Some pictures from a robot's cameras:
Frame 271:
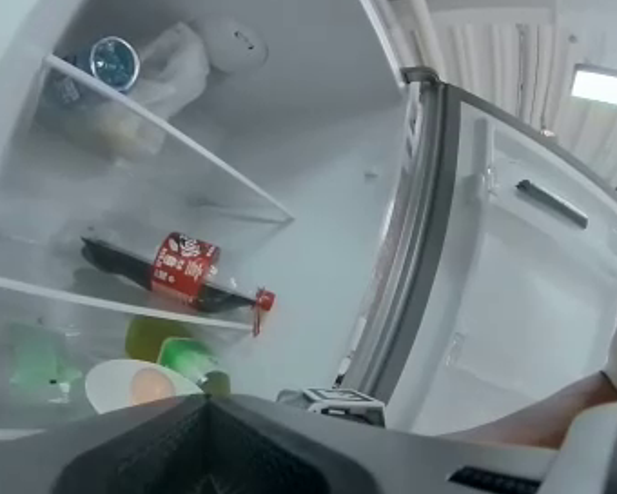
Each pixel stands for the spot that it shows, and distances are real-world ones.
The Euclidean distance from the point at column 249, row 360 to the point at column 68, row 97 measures 18 in.
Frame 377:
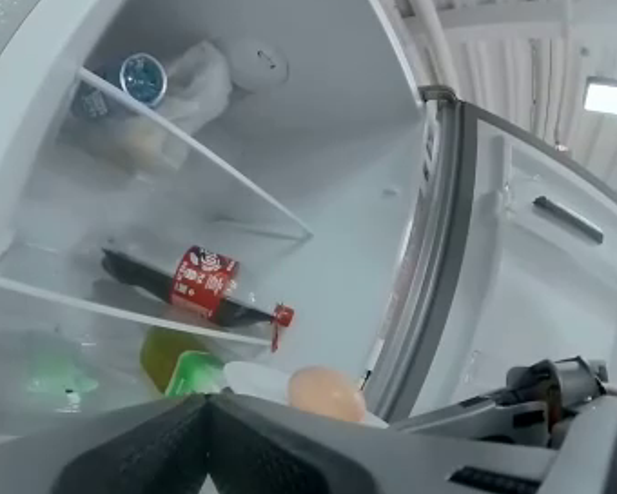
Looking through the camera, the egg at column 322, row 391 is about 7 in away.
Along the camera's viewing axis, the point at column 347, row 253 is 17 in out.
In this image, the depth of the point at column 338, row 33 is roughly 13 in.
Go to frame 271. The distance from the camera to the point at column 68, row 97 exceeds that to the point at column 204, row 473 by 5 in.
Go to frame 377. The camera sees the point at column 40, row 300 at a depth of 13 in.
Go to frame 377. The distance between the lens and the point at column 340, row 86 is 16 in.
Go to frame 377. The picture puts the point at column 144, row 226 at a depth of 19 in.
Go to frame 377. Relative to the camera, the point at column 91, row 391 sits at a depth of 11 in.
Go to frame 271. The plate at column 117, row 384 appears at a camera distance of 9 in.
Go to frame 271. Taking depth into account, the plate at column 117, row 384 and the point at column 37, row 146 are 16 in apart.
